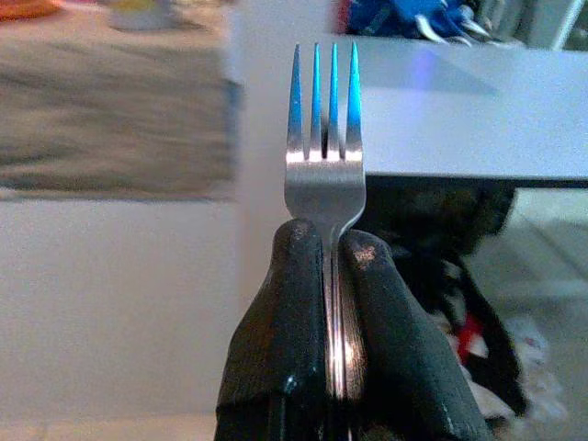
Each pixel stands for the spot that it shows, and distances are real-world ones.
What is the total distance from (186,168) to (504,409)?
2.289ft

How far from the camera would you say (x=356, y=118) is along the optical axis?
0.124m

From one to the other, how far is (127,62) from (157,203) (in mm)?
181

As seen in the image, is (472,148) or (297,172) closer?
(297,172)

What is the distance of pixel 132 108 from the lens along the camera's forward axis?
393 millimetres

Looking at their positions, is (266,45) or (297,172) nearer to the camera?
(297,172)

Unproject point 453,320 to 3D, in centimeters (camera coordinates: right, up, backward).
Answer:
(34.1, -22.2, -80.9)

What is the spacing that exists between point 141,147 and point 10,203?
8.03 inches

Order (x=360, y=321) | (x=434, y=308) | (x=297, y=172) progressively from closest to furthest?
(x=360, y=321), (x=297, y=172), (x=434, y=308)

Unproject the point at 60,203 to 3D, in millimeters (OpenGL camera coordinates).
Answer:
(-310, 21, -474)

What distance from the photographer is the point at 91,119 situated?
39.6cm

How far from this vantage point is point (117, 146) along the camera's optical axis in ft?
1.375

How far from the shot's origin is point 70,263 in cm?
53.6

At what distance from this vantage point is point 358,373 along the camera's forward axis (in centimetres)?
6.3

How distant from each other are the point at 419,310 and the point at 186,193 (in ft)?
1.450

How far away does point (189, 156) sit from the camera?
1.433 feet

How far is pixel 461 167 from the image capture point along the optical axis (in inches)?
13.78

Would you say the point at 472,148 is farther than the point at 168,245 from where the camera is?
No

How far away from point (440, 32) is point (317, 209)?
3.717ft

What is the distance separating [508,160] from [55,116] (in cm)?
47.8

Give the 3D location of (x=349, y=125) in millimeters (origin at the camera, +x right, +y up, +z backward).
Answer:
(17, 32, -124)

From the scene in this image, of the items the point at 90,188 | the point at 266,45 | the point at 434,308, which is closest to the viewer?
the point at 266,45

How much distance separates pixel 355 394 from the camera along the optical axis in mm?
63
